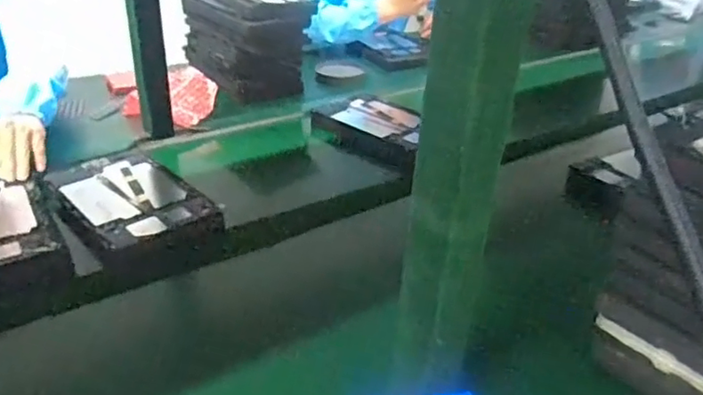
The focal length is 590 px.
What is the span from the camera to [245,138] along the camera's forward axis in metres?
1.147

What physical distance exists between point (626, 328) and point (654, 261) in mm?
71

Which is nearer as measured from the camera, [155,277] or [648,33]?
[155,277]

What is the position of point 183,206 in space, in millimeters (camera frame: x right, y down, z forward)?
(-227, 13, 800)

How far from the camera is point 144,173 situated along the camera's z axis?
0.893 meters

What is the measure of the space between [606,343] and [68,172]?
2.440 ft

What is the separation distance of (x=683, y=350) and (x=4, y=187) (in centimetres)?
84.3

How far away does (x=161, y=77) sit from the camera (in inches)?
37.55

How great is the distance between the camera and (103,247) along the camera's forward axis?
28.21 inches

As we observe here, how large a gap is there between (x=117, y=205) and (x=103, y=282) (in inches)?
4.60

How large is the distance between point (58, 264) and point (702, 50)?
2.234 meters

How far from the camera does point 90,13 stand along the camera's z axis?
3.745 feet

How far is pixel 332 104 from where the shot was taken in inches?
45.20

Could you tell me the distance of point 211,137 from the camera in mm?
1062

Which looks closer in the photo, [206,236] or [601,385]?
[601,385]

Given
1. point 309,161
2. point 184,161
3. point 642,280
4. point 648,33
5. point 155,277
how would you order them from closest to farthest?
point 642,280 < point 155,277 < point 184,161 < point 309,161 < point 648,33

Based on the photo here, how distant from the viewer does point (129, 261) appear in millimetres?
729

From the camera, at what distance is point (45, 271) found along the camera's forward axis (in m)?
0.700

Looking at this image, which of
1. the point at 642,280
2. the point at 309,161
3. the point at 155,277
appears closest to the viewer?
the point at 642,280

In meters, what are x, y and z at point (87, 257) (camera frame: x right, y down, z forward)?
(-0.319, 0.073, 0.716)

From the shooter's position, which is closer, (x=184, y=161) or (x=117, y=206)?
(x=117, y=206)

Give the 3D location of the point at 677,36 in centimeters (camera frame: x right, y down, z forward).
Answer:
(107.8, -53.4, 195.8)

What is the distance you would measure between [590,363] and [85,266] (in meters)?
0.578
